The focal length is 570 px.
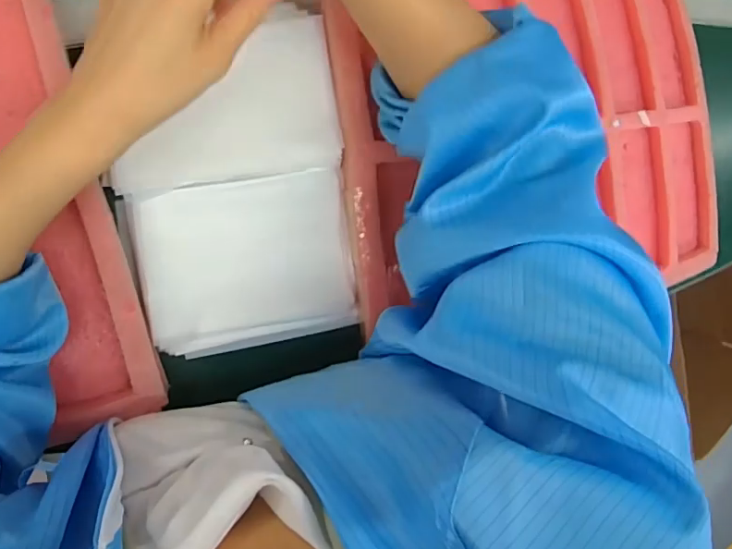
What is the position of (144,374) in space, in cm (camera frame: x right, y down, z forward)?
(-14.3, 7.0, 35.0)

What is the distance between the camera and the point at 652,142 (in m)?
0.519

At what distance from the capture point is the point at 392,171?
0.409 meters

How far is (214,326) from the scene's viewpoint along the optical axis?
0.391 metres

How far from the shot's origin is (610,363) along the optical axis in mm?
238

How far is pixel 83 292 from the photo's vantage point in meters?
0.346

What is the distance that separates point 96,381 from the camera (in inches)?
13.84

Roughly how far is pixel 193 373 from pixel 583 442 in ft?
0.920

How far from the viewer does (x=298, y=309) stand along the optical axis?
0.409 meters

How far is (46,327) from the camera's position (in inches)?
11.87

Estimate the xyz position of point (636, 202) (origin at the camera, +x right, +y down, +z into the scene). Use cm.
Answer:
(27.1, -6.0, 51.3)

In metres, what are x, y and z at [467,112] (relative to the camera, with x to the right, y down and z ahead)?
(0.057, -0.085, 0.296)

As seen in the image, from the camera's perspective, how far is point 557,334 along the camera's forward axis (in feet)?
0.819
